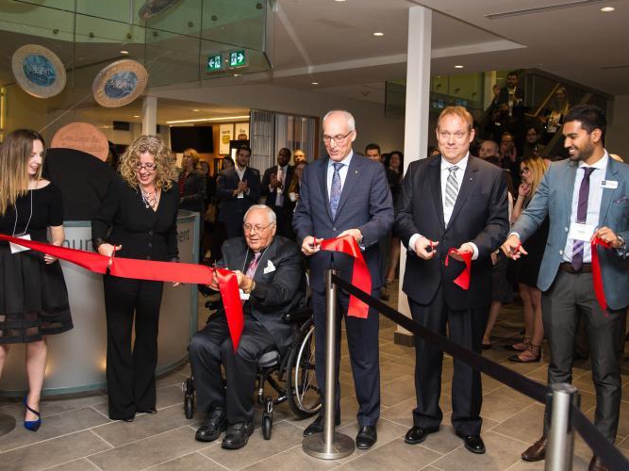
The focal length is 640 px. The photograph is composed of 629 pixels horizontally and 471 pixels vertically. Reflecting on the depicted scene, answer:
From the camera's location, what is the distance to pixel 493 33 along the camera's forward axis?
721cm

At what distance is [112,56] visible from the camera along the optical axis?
6348 mm

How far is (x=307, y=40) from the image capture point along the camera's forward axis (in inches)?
333

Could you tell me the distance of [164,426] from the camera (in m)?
3.62

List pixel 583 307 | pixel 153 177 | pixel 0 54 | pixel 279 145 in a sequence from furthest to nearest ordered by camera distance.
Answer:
pixel 279 145 → pixel 0 54 → pixel 153 177 → pixel 583 307

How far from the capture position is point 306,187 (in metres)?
3.51

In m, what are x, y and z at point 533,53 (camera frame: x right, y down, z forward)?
(2.83, -2.36, 8.22)

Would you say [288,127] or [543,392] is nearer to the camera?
[543,392]

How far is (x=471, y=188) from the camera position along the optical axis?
3313 mm

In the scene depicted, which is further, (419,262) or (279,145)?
(279,145)

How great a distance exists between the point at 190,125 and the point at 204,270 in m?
15.0

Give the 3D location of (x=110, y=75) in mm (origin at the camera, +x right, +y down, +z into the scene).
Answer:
(-2083, -1635, 6487)

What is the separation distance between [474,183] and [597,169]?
59cm

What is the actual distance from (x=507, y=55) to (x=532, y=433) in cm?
597

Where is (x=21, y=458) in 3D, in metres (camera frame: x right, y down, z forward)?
(-1.45, 1.10, 3.16)

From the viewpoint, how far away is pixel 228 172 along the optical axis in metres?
8.39

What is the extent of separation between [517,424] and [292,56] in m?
7.22

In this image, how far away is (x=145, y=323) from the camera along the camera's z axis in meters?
3.67

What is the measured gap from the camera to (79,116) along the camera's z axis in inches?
250

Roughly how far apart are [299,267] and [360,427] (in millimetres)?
938

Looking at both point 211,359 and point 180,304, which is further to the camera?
point 180,304

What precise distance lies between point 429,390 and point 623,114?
38.9 feet

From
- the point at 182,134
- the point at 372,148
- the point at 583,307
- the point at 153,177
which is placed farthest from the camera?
the point at 182,134
